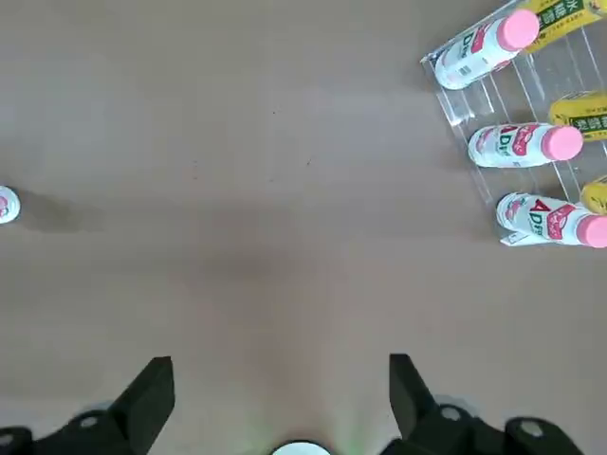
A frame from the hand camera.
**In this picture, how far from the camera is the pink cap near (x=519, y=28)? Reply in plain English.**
The pink cap near (x=519, y=28) has a depth from the camera of 15.7 inches.

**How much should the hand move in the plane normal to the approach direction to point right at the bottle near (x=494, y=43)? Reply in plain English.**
In the gripper's frame, pointing the fingers straight at the bottle near (x=494, y=43) calls for a shift of 8.9 inches right and 9.3 inches up.

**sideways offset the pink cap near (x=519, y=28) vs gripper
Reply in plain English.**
To line the gripper up with the pink cap near (x=519, y=28), it needs to move 9.6 inches right.

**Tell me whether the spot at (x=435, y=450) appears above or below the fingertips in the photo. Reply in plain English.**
In the photo, the spot at (x=435, y=450) is below the fingertips.

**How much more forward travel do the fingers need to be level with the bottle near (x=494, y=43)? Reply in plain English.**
The remaining forward travel before the fingers are even with the bottle near (x=494, y=43) is 11.6 inches.

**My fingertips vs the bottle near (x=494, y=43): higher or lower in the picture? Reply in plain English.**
In the picture, the fingertips appear lower than the bottle near (x=494, y=43).

